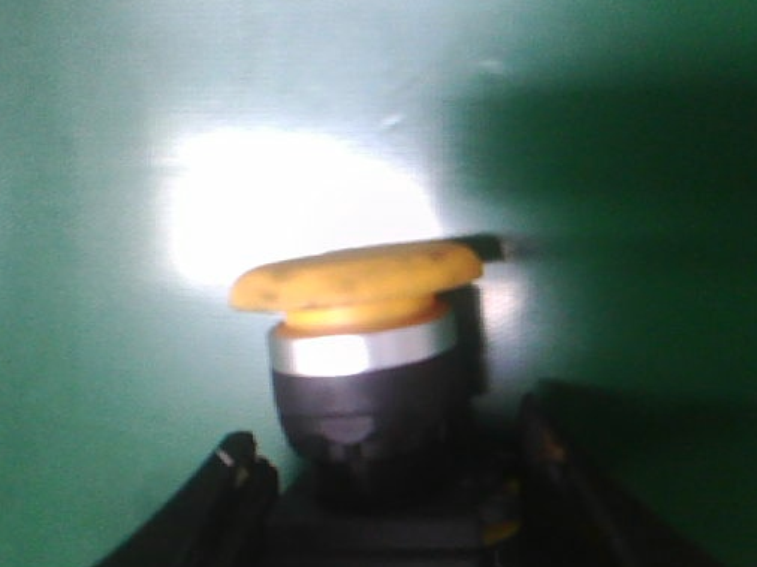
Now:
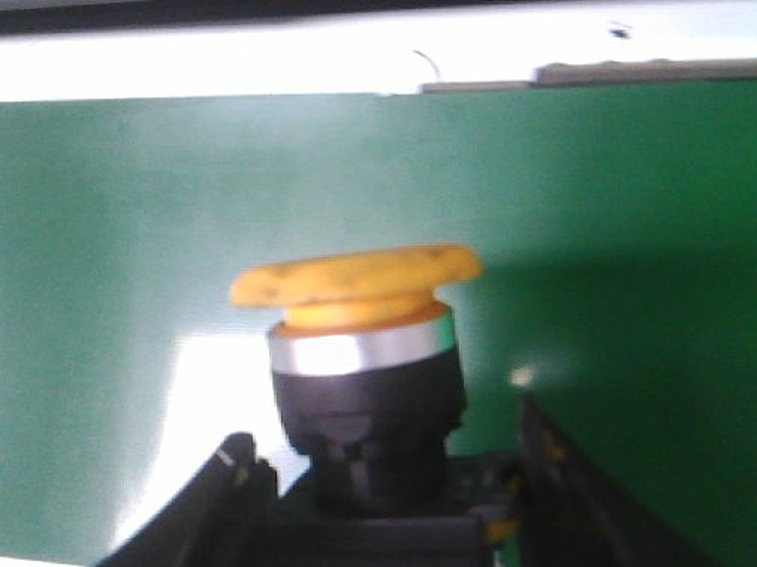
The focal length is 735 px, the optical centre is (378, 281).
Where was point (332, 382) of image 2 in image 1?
moved
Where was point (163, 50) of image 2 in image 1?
out of view
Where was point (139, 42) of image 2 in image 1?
out of view
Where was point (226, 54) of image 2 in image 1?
out of view
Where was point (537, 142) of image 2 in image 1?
[628, 35]
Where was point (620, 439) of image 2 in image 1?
[752, 542]
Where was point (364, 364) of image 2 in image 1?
moved
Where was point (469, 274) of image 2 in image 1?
moved
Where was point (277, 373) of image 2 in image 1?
moved
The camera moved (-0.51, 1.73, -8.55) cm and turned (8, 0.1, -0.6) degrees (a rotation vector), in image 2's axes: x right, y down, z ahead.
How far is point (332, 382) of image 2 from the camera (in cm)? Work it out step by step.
Same point in image 1: it moved, so can't triangulate
Estimated depth ≈ 9.4 cm
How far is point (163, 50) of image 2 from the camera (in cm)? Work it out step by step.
Same point in image 1: out of view, so can't triangulate
Estimated depth ≈ 28.9 cm
